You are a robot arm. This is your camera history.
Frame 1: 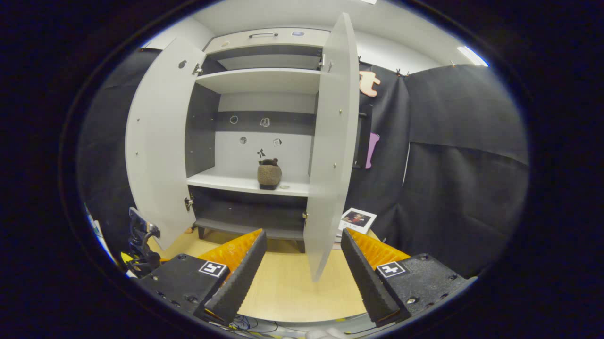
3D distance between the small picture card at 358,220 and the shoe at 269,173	21.7 inches
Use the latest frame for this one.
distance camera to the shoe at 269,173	18.5 inches
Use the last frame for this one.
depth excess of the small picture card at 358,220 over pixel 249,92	4.5 inches
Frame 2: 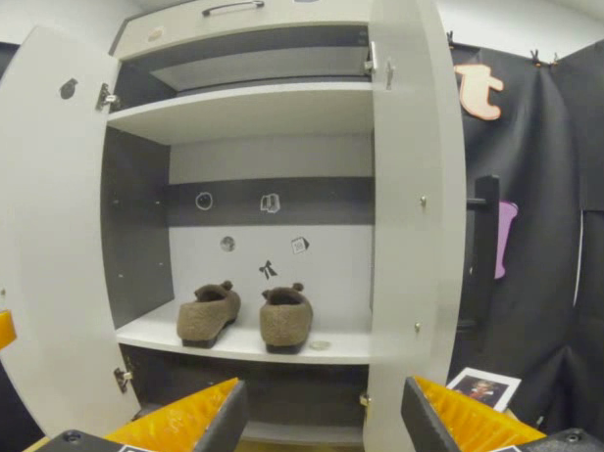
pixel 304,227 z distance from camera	28.4 inches
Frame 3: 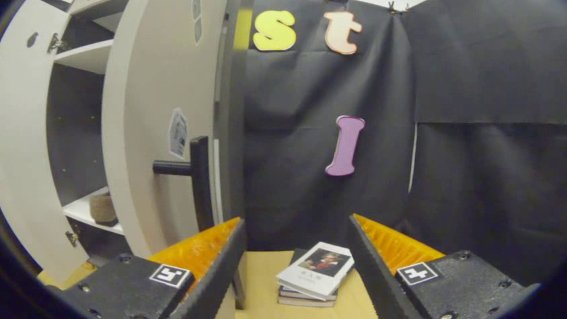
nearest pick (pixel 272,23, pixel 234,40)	Pixel 234,40
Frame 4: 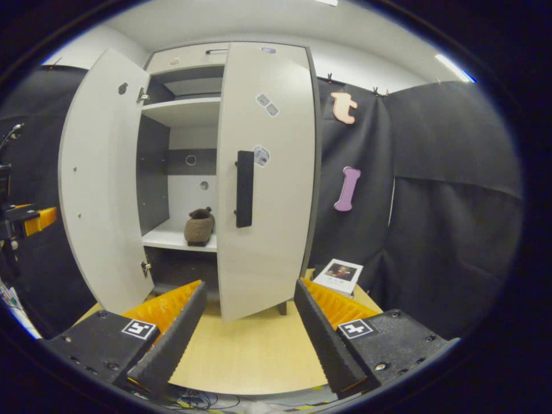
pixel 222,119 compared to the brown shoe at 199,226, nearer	Pixel 222,119
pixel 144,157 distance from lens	17.0 inches
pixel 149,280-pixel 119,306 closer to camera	Pixel 119,306
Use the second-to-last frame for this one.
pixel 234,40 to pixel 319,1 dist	34.4 inches
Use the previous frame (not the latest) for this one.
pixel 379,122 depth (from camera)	36.2 inches
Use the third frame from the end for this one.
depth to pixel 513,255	35.1 inches
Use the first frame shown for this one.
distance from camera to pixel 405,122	36.5 inches
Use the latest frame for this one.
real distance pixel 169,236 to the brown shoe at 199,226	5.6 inches
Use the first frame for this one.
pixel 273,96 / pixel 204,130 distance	15.0 inches
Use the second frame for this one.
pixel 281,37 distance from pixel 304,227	18.6 inches
